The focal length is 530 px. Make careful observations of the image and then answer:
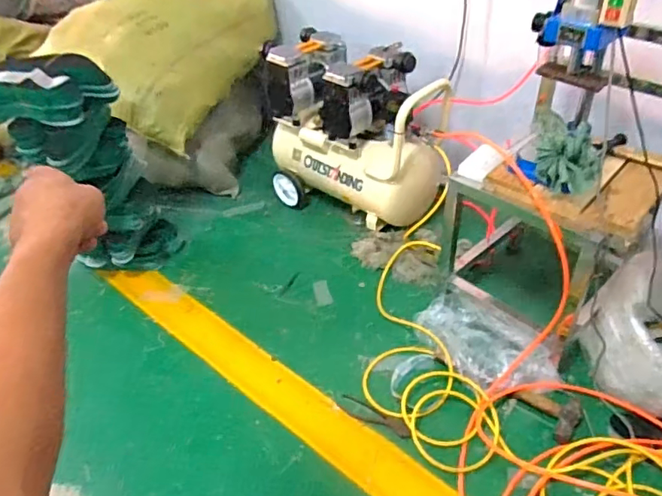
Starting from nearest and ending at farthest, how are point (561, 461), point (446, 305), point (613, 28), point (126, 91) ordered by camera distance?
point (613, 28), point (561, 461), point (446, 305), point (126, 91)

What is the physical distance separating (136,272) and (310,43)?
992 mm

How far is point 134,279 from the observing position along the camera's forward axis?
5.864ft

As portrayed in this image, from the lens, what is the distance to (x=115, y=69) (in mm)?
1909

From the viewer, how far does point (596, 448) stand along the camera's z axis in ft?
3.831

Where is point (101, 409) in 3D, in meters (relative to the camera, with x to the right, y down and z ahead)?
(-0.573, 0.404, 1.363)

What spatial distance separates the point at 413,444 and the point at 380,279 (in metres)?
0.573

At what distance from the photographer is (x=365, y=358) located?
1.461 metres

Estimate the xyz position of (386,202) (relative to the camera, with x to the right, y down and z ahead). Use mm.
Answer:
(185, -152, 1758)

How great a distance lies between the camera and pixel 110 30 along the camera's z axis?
1.913 meters

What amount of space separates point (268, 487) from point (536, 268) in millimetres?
1032

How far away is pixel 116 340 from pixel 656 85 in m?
1.565

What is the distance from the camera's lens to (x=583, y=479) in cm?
109.8

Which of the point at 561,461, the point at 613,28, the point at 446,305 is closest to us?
the point at 613,28

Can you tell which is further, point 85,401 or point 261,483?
point 85,401

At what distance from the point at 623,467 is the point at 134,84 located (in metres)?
1.882

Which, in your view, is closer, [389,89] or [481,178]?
[481,178]

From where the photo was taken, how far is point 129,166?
161.5cm

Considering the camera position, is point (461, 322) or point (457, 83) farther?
point (457, 83)

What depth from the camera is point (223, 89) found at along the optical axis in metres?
2.108

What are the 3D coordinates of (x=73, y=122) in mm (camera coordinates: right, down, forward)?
(-639, -314, 1360)

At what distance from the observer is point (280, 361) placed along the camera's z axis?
4.832 ft

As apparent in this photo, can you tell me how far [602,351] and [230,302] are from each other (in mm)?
1117
